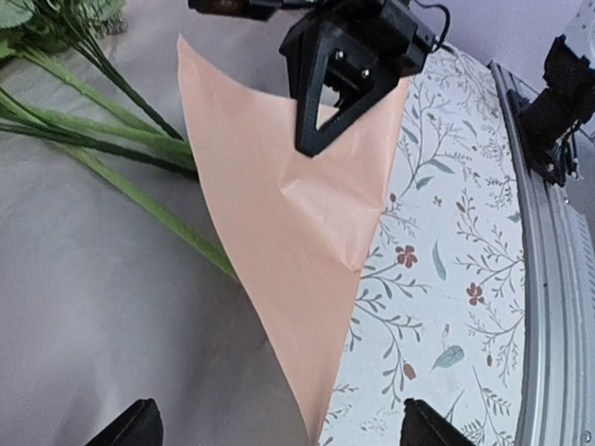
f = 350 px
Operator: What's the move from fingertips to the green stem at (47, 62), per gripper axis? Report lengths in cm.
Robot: left 20.3 / up 12.9 / forward 21.5
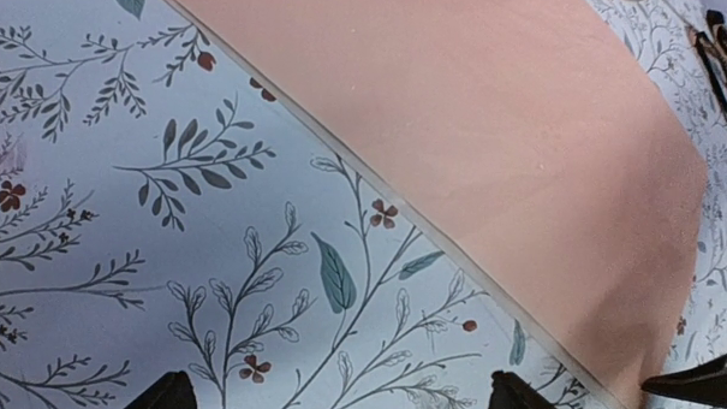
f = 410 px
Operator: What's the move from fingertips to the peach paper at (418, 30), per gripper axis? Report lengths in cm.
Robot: right 4.3 / up 7.6 / forward 16.9
